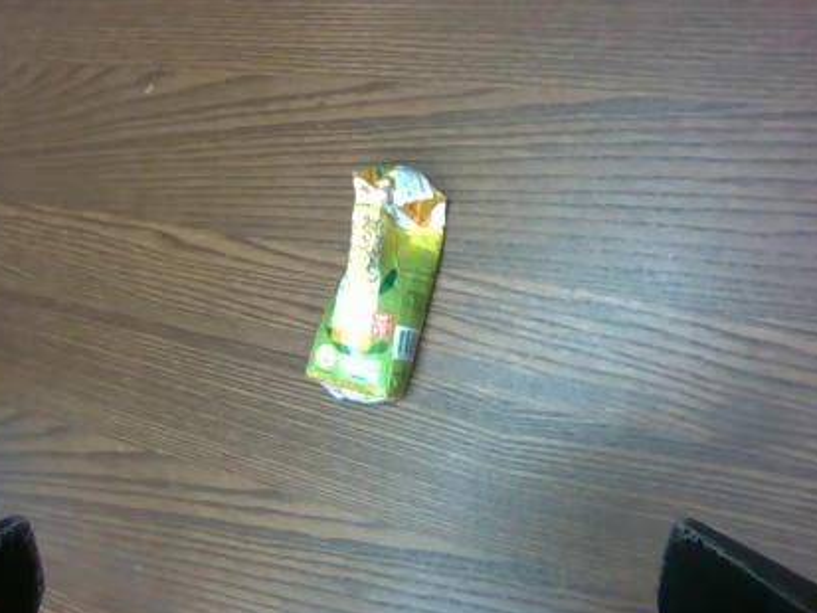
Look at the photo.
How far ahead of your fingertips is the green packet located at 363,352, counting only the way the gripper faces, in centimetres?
25.7cm.
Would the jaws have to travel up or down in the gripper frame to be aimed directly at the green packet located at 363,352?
Down.
